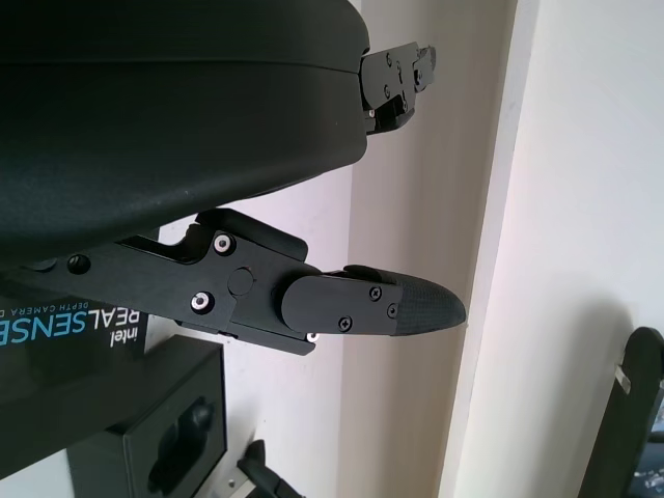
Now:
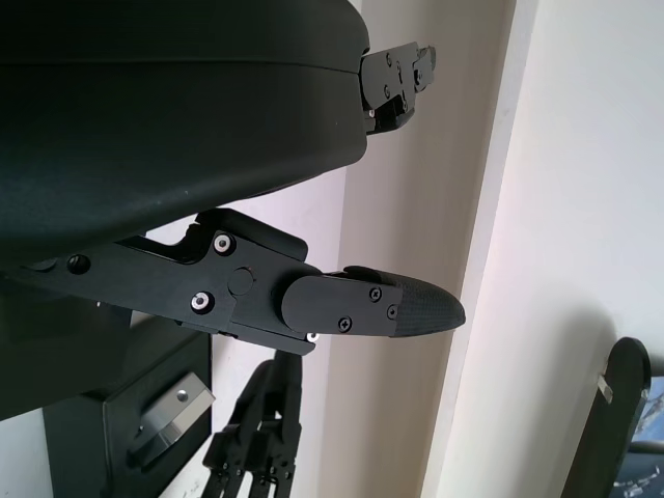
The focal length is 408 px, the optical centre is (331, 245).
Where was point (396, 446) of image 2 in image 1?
[413, 442]
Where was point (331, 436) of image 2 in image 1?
[348, 434]
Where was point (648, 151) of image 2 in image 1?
[660, 139]
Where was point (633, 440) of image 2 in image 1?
[653, 430]
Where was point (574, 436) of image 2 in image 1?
[592, 427]
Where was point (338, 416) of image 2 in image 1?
[354, 415]
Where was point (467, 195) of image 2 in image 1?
[475, 191]
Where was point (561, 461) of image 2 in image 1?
[580, 452]
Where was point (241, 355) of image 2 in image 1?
[253, 366]
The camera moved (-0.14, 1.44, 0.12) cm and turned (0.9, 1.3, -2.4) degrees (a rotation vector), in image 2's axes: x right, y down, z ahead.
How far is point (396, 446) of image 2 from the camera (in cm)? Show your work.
Match in image 1: (413, 442)
Lens distortion: small
Without the rotation = (413, 442) rotated by (-0.9, -1.3, 2.4) degrees = (396, 452)
Shift in y = 452 - 446 = 6 px, too small to triangulate
Depth ≈ 80.2 cm
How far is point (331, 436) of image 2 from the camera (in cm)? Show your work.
Match in image 1: (348, 434)
Lens distortion: small
Without the rotation = (348, 434) rotated by (-0.9, -1.3, 2.4) degrees = (331, 442)
Shift in y = 442 - 436 = 6 px, too small to triangulate
Depth ≈ 80.7 cm
